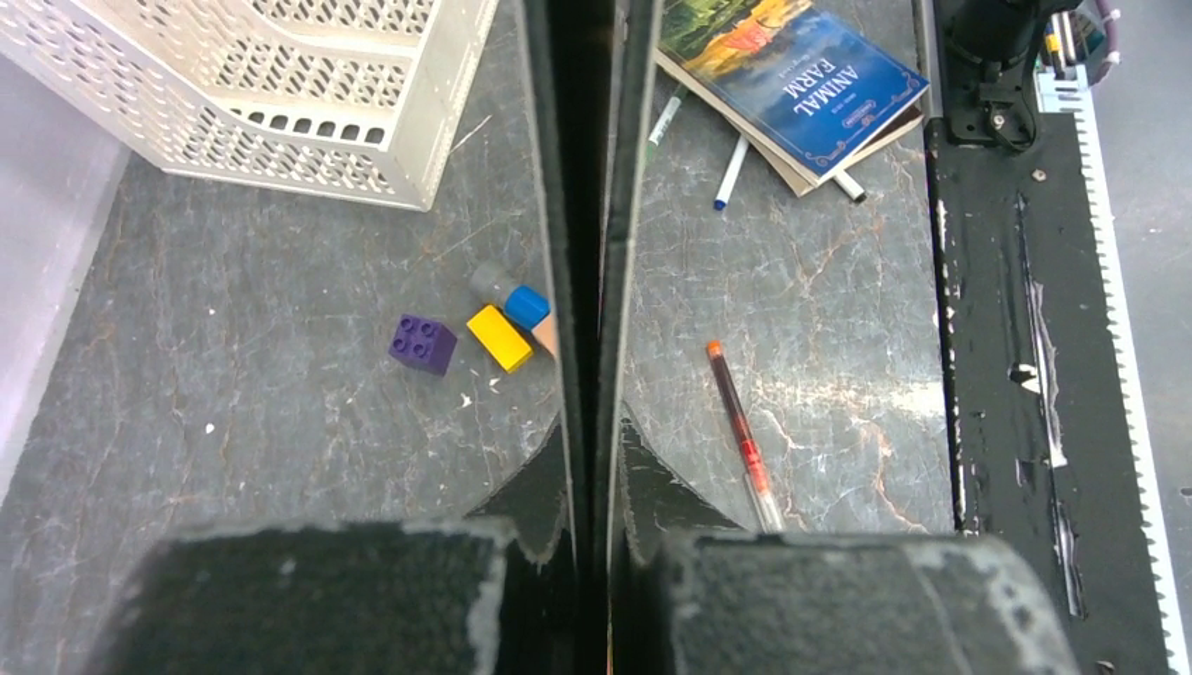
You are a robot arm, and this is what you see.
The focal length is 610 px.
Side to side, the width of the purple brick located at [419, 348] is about 4cm.
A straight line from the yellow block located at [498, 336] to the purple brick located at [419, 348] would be 6cm long.
